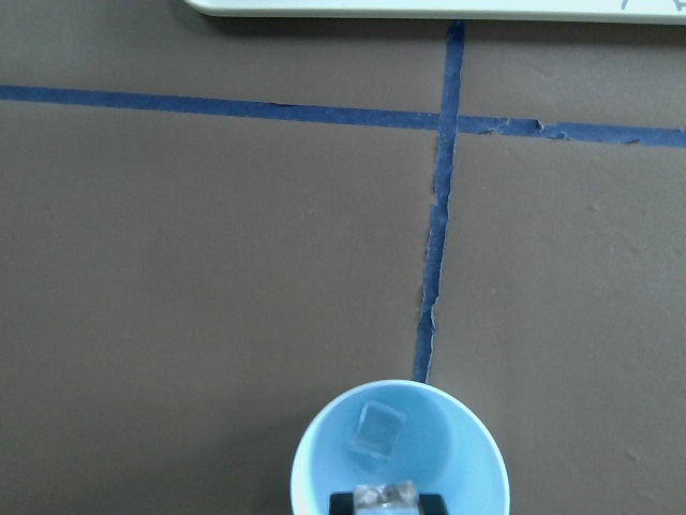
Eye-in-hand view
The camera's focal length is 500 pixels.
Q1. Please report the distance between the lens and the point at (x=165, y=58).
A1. 30.1 cm

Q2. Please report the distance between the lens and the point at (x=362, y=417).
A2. 25.3 cm

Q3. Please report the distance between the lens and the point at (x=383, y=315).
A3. 26.5 cm

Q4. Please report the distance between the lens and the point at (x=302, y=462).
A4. 19.1 cm

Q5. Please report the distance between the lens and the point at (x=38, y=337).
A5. 28.8 cm

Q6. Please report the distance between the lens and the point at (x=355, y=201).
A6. 27.5 cm

